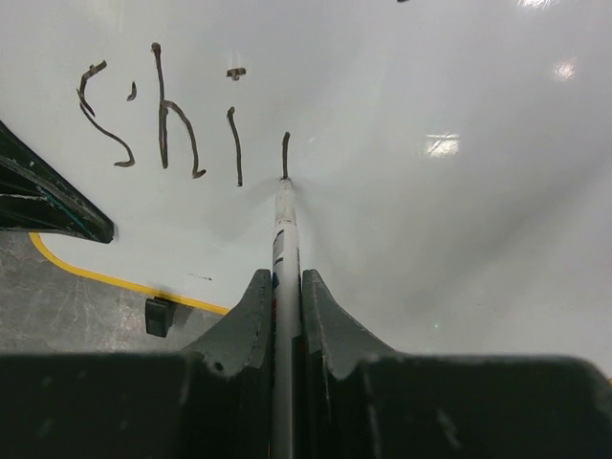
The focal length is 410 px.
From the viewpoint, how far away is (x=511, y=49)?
13.2 centimetres

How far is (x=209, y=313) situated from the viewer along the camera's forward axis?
0.906ft

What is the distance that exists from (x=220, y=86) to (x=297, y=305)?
90mm

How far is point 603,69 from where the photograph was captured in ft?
0.43

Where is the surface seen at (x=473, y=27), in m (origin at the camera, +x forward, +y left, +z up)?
(0.130, -0.052, 0.063)

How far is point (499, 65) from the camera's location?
13.6 centimetres

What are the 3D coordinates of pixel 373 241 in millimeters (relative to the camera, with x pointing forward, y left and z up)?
(195, -32, -6)

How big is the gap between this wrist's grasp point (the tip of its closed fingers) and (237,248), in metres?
0.07

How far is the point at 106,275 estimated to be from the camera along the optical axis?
0.825 ft

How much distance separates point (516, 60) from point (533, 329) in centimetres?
14.4

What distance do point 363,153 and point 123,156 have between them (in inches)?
4.30

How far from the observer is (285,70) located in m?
0.15

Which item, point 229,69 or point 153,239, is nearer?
point 229,69

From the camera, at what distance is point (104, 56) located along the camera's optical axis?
157 millimetres

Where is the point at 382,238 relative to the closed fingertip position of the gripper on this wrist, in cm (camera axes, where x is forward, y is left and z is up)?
(4.4, -4.1, 1.3)

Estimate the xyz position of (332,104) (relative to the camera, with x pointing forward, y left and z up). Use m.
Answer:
(0.154, -0.010, 0.047)

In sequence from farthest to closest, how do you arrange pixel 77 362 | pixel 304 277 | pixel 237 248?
pixel 237 248 → pixel 304 277 → pixel 77 362

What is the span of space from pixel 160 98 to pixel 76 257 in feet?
0.44

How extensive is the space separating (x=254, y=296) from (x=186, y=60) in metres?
0.10

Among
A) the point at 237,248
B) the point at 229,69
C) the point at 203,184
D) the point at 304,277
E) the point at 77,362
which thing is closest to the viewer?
the point at 77,362

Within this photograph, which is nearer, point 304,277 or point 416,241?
point 304,277

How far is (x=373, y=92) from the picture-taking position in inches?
5.85

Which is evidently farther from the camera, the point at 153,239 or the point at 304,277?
the point at 153,239

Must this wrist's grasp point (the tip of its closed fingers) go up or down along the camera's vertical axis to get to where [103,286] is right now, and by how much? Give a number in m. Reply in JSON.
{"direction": "down", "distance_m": 0.021}

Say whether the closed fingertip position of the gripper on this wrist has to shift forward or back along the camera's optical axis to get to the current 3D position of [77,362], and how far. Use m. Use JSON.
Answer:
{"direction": "back", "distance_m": 0.117}

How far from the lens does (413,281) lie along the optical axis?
0.21 meters

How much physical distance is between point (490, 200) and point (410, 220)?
0.03m
